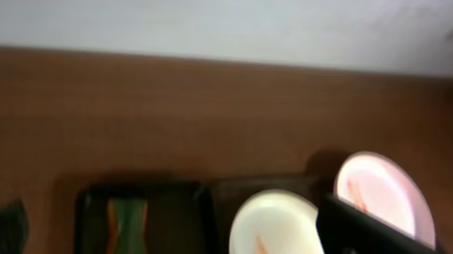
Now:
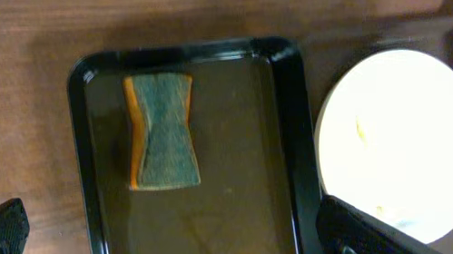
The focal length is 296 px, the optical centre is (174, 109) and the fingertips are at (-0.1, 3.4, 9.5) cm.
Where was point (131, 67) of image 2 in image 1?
[113, 195]
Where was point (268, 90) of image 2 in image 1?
[195, 216]
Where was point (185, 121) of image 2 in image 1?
[142, 230]
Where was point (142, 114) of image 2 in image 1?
[116, 223]
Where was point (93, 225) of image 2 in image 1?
out of view
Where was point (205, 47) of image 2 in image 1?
[156, 184]
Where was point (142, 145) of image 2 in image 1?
[114, 243]
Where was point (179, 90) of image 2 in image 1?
[139, 209]
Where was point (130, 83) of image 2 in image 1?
[111, 203]
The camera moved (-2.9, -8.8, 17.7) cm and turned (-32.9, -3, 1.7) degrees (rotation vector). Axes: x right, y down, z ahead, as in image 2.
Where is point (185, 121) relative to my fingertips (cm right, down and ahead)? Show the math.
Match in image 1: (142, 230)
Lens distortion: small
With the camera's turn undone = (142, 230) rotated by (32.9, 3, -1.7) degrees = (160, 54)
Parallax in y = 54 - 121 = -67 px
Pixels from centre = 54 - 109 = -55 px
Depth = (focal length * move down - pixels from centre * move ahead) / parallax = (296 * (-8.8) - (-55) * 17.7) / (-67) = (-2604.8 - (-973.5)) / (-67) = -1631.3 / (-67) = 24.3 cm
Right of the camera = (x - centre x) * depth / focal length = (185 - 174) * 24.3 / 296 = 0.9 cm
Down from the camera = (y - centre y) * depth / focal length = (121 - 109) * 24.3 / 296 = 1.0 cm
Offset = (right, down, depth) - fingertips = (0.9, 1.0, 24.3) - (-0.1, 3.4, 9.5) = (1.0, -2.4, 14.8) cm
Would the fingertips close on that exact spot? no
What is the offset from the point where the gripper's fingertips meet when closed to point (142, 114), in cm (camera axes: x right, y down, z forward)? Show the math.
Match in image 1: (116, 223)
Lens distortion: small
With the camera's turn undone = (116, 223) rotated by (32.9, 3, -1.7) degrees = (135, 48)
Parallax in y = 48 - 114 = -66 px
Pixels from centre = 48 - 109 = -61 px
Depth = (focal length * move down - pixels from centre * move ahead) / parallax = (296 * (-8.8) - (-61) * 17.7) / (-66) = (-2604.8 - (-1079.7)) / (-66) = -1525.1 / (-66) = 23.1 cm
Right of the camera = (x - centre x) * depth / focal length = (142 - 174) * 23.1 / 296 = -2.5 cm
Down from the camera = (y - centre y) * depth / focal length = (114 - 109) * 23.1 / 296 = 0.4 cm
Offset = (right, down, depth) - fingertips = (-2.5, 0.4, 23.1) - (-0.1, 3.4, 9.5) = (-2.4, -3.0, 13.6) cm
Would the fingertips close on that exact spot? no
